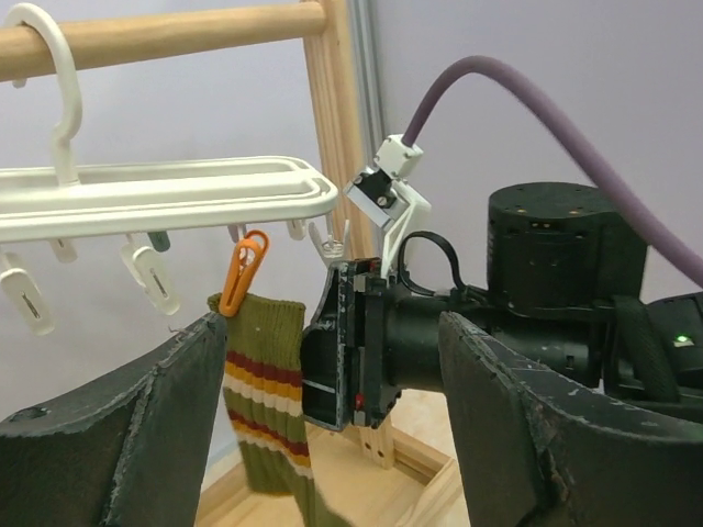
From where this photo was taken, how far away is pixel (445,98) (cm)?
74.3 cm

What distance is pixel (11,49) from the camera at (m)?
0.263 m

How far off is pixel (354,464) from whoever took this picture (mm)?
656 mm

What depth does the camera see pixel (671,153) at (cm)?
57.2 cm

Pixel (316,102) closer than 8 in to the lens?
No

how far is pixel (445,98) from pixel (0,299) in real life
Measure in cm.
65.5 cm

